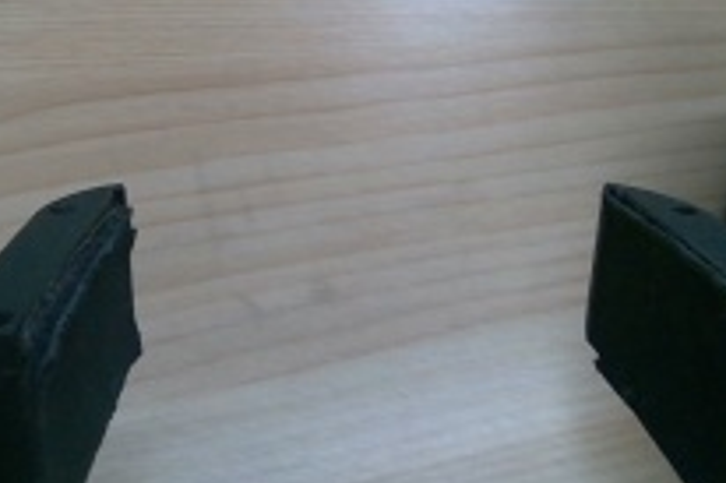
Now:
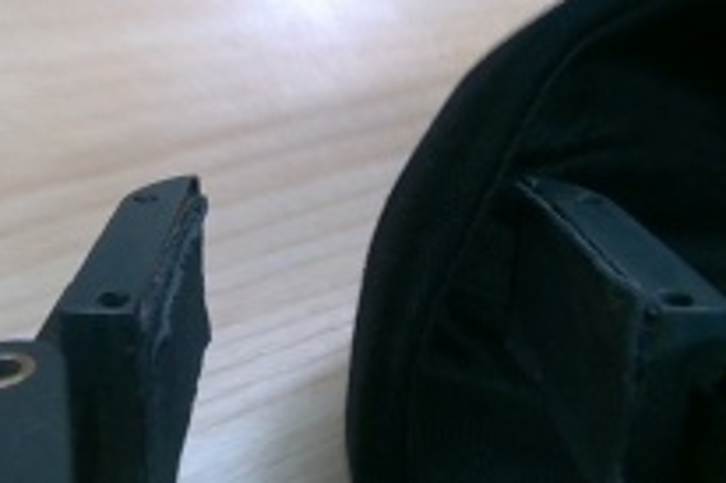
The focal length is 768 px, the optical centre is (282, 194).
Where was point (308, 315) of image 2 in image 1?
hidden
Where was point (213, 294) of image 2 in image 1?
[548, 193]
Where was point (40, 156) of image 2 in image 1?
[375, 45]
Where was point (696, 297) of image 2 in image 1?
on the gripper
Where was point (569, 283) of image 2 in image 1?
on the gripper
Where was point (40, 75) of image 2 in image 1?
out of view
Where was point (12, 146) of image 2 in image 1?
[348, 32]
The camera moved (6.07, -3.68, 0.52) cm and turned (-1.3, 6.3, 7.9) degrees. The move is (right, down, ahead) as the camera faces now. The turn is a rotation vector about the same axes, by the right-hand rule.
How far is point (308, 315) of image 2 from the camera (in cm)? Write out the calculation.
In image 1: hidden, so can't triangulate
Depth by eye ≈ 19.1 cm
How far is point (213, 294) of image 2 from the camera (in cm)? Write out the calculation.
In image 1: (548, 193)
Lens distortion: small
Corrected for the turn = (548, 193) rotated by (1.3, -6.3, -7.9) degrees = (453, 146)
Disparity in x = 453 − 213 = 240 px
Pixels from centre = 453 − 282 = 171 px
Depth = (focal length × move right − pixels from centre × move ahead) / disparity = (768 × 6.07 − 171 × 0.52) / 240 = (4661.76 − 88.92) / 240 = 4572.84 / 240 = 19.1 cm
